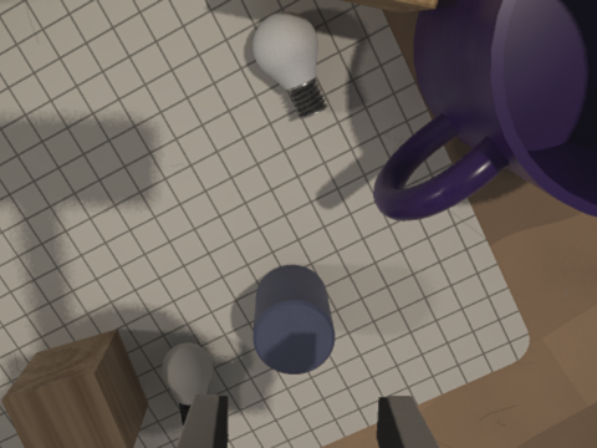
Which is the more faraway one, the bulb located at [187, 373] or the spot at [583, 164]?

bulb located at [187, 373]

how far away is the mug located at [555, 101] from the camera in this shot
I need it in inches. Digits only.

9.9

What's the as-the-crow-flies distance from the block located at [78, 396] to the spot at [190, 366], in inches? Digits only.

1.8

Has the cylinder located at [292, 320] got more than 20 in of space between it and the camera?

No

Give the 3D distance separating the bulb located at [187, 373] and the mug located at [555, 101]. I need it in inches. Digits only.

7.0

